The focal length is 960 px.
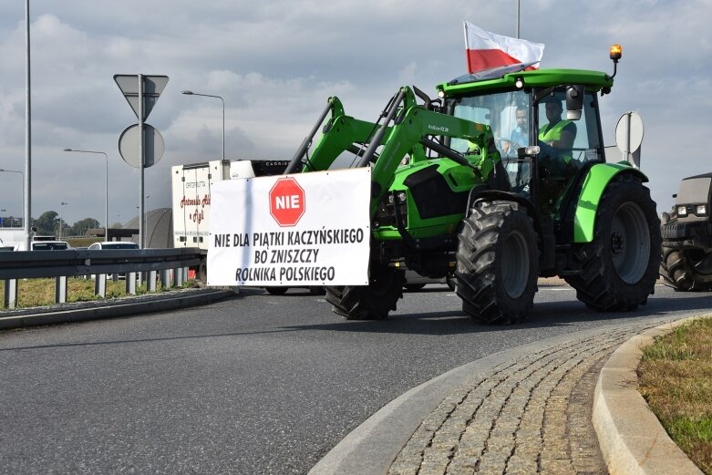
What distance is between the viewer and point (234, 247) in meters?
11.2

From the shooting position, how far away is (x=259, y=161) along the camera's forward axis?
22.6m

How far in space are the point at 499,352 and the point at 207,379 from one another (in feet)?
8.95

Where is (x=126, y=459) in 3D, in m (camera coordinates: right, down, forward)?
(-1.13, 1.10, 4.75)

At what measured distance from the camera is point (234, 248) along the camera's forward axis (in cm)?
1120

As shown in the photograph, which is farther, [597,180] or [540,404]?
[597,180]

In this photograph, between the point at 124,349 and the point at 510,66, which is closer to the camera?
the point at 124,349

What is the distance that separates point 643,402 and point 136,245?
36.6 m

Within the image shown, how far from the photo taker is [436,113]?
11.1 meters

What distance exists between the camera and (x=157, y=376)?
7.30m

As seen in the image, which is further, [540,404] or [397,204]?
[397,204]

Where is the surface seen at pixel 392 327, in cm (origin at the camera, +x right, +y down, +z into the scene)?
(42, 103, 1100)

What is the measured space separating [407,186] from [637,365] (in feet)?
16.6

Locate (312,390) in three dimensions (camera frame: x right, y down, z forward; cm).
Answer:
(-30, 106, 664)

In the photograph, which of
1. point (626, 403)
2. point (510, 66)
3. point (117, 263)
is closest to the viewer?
point (626, 403)

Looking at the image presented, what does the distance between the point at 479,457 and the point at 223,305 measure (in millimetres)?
11227

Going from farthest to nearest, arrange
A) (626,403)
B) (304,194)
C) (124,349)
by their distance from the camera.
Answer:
(304,194), (124,349), (626,403)

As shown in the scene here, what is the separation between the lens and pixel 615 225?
12.9m

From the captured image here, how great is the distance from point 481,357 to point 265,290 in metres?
12.0

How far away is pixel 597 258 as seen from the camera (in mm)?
11977

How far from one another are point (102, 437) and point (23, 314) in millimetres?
6991

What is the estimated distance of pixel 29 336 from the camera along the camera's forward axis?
10289 mm

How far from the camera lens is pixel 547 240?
11.7 meters
